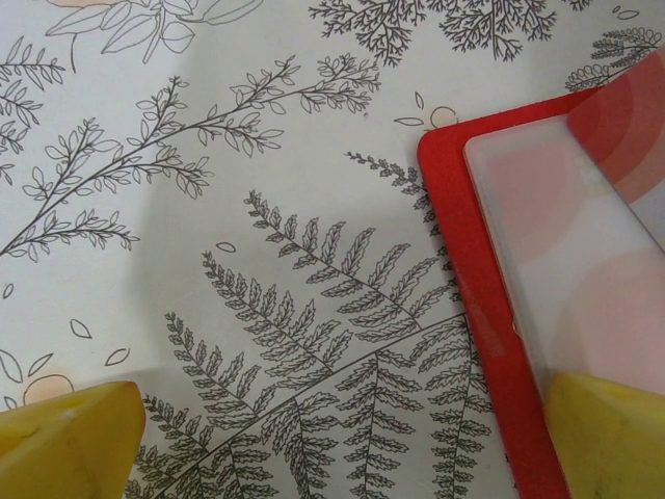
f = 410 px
The actual distance between the point at x=376, y=221 and the point at x=600, y=386 is close to 0.061 meters.
The estimated depth of the point at x=283, y=327 from the camera is 0.103 meters.
From where the picture was taken, the point at x=600, y=386 is about 0.081 meters away.
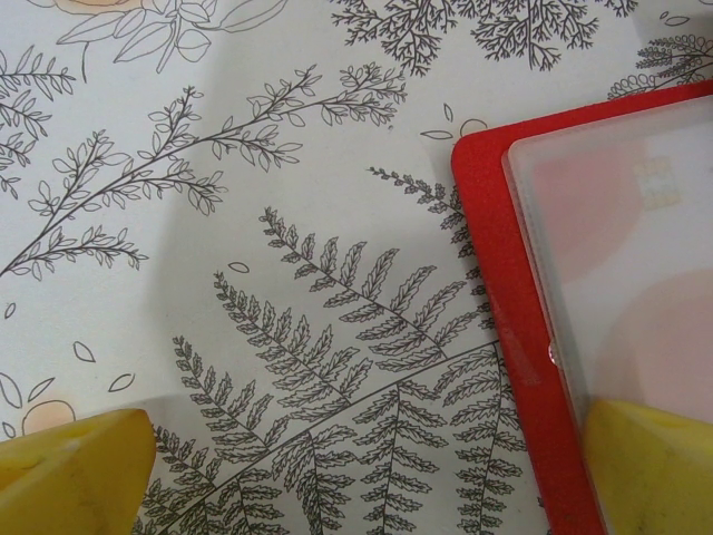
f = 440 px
The actual distance between the point at x=57, y=456 and the point at x=477, y=215 is close to 0.093 meters.
The estimated depth of the point at x=57, y=456 from the camera is 0.071 meters.
From where the picture was taken, the point at x=78, y=208 is about 0.110 meters away.
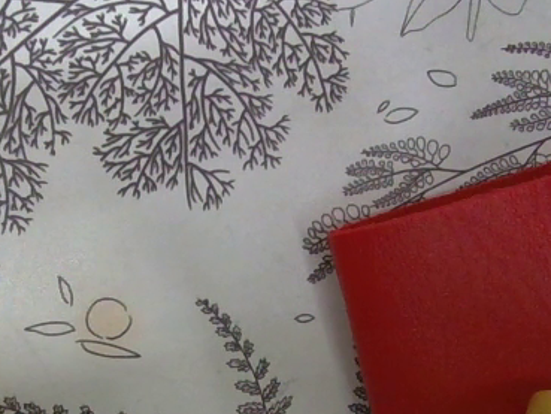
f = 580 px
The actual distance between the point at x=232, y=192 and the point at x=323, y=337 is close to 0.030 meters.
The estimated depth of the point at x=323, y=337 from the camera is 0.103 meters.
From where the picture was taken, the point at x=311, y=212 is about 0.102 meters away.
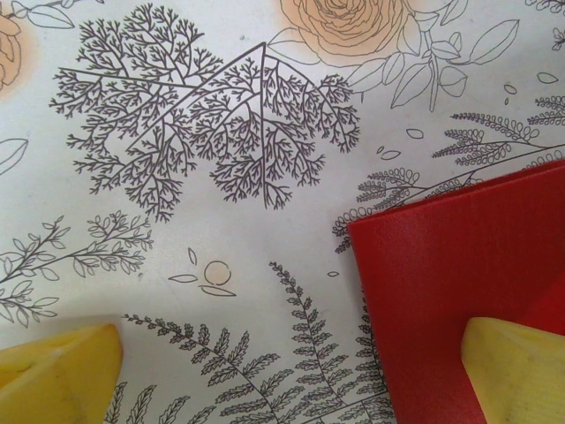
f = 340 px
The actual distance between the point at x=535, y=365 and the point at x=523, y=87 is close to 0.085 meters.
The estimated depth of the point at x=246, y=54 from the camera is 0.099 meters.
From where the picture was taken, the point at x=48, y=127 is about 0.094 meters away.
